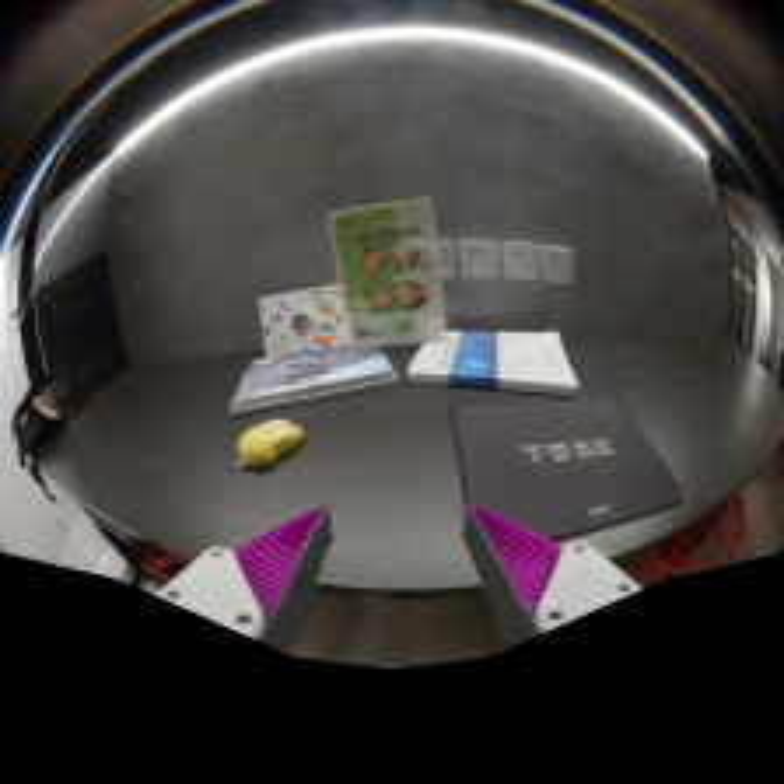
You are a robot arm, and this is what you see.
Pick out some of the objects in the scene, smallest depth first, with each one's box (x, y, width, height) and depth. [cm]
black laptop: [455, 399, 227, 140], 31.5 cm
yellow plush toy: [238, 420, 66, 49], 36.2 cm
white paper stack: [406, 332, 172, 64], 53.5 cm
green sign: [329, 200, 115, 146], 58.5 cm
white wall socket: [542, 245, 32, 39], 62.5 cm
white wall socket: [500, 242, 42, 38], 63.4 cm
white wall socket: [438, 238, 20, 42], 64.1 cm
white wall socket: [458, 238, 39, 42], 64.1 cm
white patterned card: [259, 284, 91, 73], 69.6 cm

